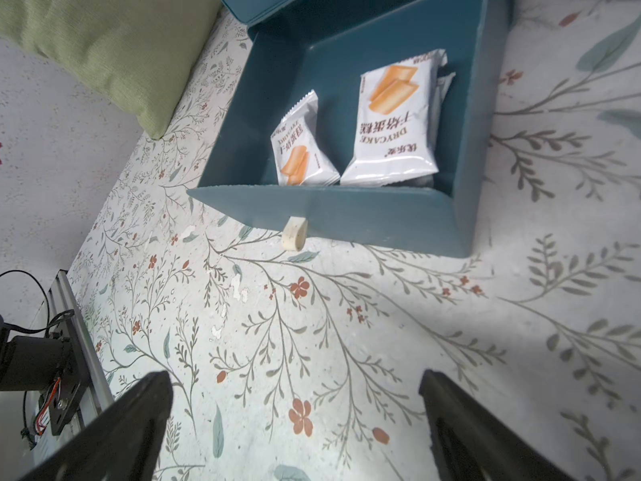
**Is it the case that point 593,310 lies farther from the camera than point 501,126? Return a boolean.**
false

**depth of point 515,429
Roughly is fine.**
118 mm

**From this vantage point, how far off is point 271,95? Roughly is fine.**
256 mm

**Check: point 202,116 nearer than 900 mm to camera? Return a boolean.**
true

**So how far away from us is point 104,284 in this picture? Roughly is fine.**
399 mm

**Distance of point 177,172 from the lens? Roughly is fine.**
393 mm

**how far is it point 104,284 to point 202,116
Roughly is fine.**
299 mm

